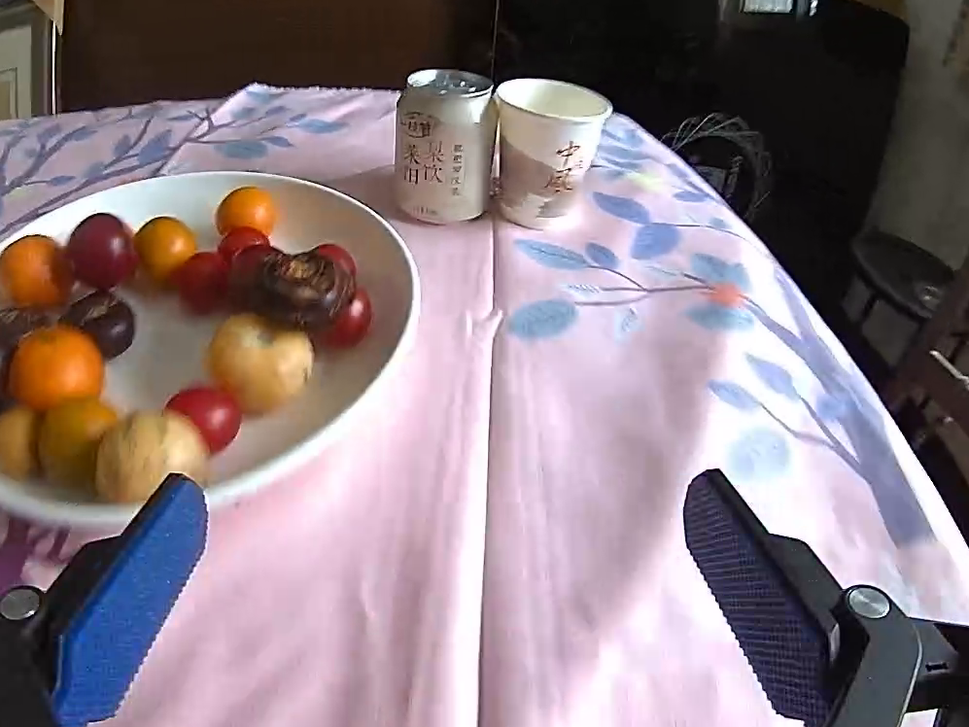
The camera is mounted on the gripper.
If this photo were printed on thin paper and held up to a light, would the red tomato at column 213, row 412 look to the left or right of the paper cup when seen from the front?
Left
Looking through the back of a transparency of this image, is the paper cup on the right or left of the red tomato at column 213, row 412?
Left
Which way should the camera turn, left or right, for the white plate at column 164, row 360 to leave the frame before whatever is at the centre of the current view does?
Right
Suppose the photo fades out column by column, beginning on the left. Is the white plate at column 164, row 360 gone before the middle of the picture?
Yes
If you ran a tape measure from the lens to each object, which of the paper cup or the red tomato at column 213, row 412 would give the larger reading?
The paper cup
